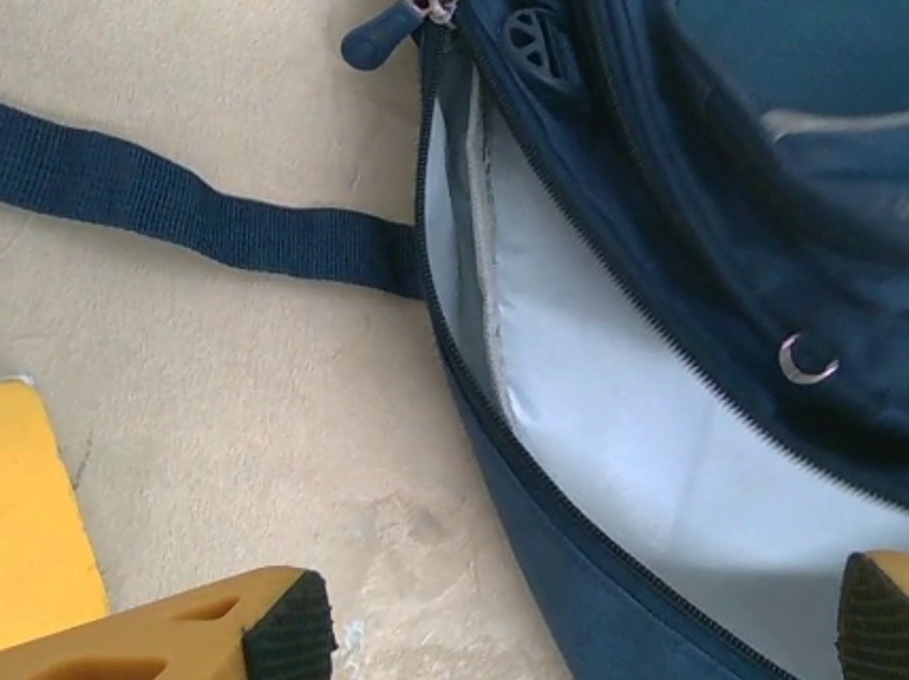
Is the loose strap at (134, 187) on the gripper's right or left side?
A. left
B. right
A
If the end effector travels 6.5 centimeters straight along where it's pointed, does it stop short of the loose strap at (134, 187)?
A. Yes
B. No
A
